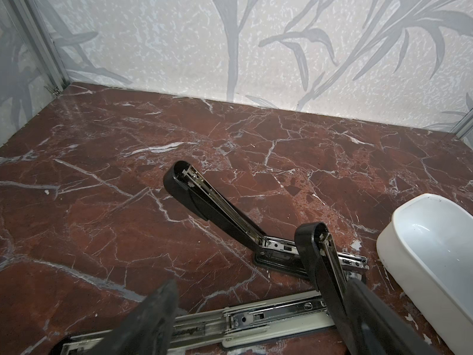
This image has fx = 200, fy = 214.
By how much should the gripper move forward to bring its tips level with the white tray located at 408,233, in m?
Still 0.207 meters.
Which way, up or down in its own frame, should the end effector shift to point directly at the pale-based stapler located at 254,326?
Shift down.
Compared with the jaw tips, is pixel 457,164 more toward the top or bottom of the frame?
Pixel 457,164 is closer to the top edge than the jaw tips.
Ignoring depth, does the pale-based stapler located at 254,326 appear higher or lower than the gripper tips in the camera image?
In the camera image, the pale-based stapler located at 254,326 appears lower than the gripper tips.
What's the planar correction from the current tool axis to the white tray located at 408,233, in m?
It's 0.264 meters right and 0.153 meters down in the gripper's frame.
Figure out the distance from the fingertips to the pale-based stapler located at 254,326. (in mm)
The pale-based stapler located at 254,326 is 139 millimeters away.
